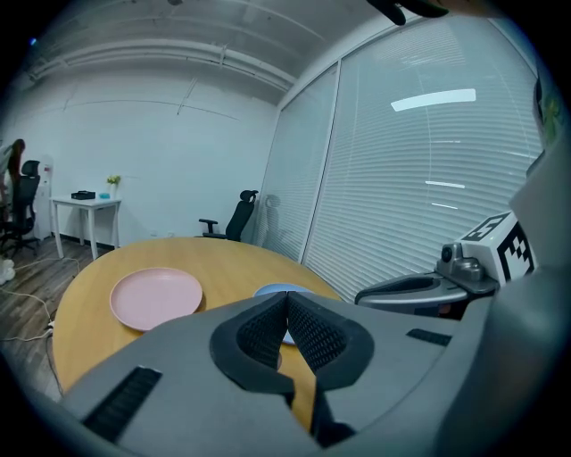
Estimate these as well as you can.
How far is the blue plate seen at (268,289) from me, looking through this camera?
46.1 centimeters.
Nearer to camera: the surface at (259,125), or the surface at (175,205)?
The surface at (175,205).
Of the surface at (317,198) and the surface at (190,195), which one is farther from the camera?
The surface at (190,195).
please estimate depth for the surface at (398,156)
44.2 centimeters.
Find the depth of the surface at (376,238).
50.7 centimeters.
